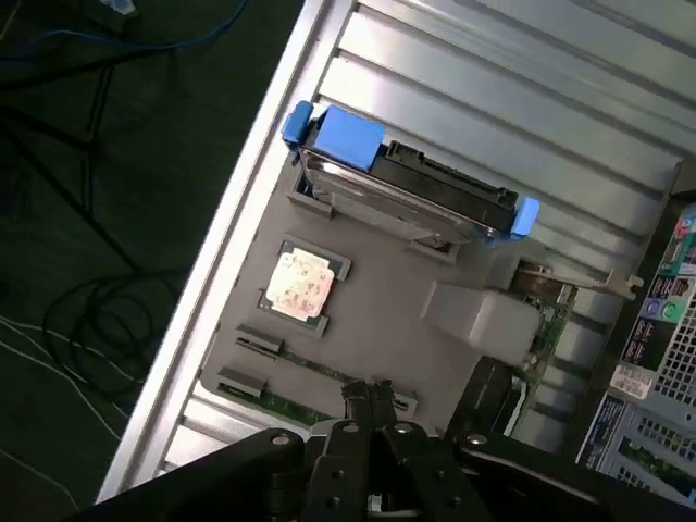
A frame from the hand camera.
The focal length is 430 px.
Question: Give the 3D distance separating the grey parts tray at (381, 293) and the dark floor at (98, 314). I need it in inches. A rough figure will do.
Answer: 43 inches.

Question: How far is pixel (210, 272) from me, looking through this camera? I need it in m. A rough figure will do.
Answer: 0.34 metres.

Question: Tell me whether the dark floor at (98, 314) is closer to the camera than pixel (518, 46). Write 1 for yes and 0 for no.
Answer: 0

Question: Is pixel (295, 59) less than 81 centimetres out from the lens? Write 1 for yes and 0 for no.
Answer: 1

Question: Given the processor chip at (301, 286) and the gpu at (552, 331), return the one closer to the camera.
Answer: The gpu.

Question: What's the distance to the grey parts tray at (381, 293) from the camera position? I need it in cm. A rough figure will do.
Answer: 34 centimetres.

